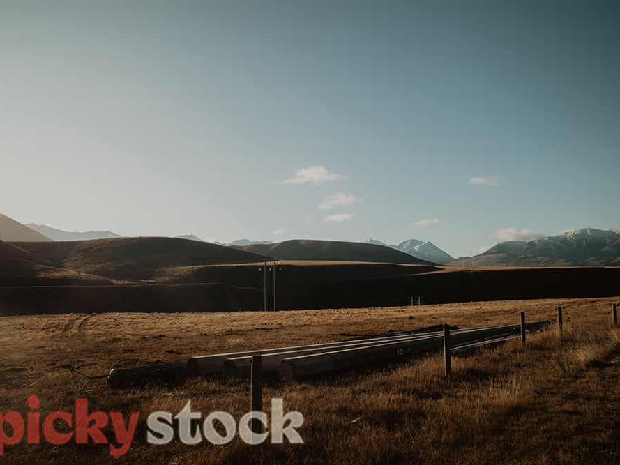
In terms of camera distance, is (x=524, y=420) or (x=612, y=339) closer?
(x=524, y=420)

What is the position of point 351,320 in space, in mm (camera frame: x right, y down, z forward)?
(3326, 7085, 28913)

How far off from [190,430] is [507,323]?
69.7ft

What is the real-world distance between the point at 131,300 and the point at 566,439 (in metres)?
64.4

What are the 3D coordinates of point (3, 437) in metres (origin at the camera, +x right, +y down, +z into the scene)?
(-5.25, 3.52, 6.41)

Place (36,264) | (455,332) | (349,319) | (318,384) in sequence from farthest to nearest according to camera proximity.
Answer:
(36,264), (349,319), (455,332), (318,384)

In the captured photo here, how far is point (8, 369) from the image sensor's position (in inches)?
484

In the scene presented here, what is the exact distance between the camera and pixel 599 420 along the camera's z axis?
614 cm

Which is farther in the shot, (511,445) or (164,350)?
(164,350)

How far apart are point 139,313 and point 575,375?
44357mm

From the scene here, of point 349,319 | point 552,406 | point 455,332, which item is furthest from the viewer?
point 349,319

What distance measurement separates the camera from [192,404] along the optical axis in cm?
752

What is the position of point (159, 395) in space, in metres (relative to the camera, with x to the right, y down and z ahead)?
(-3.42, 3.73, 8.40)

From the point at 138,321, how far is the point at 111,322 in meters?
2.23

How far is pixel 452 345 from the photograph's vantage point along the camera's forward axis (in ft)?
46.2

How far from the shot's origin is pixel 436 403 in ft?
23.4

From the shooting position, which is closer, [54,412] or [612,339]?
[54,412]

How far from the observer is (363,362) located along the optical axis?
36.2ft

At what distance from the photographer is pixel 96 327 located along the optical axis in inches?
1069

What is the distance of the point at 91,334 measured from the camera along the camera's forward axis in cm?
2253

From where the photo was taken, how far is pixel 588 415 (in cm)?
636

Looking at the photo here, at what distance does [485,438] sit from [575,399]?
319 centimetres

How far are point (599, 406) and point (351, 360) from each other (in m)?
5.88
